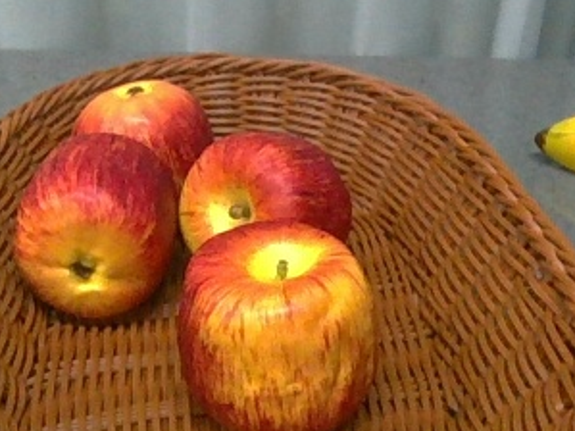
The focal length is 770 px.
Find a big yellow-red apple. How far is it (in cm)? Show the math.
Location: (275, 329)
Endpoints: (179, 333), (374, 333)
Span in the image = 374 - 179 = 195 px
Actual span ≈ 6.3 cm
Distance from the camera = focal length × actual span / span in the image = 770 × 6.3 / 195 = 24.9 cm
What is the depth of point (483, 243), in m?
0.315
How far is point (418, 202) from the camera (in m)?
0.367
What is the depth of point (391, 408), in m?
0.281
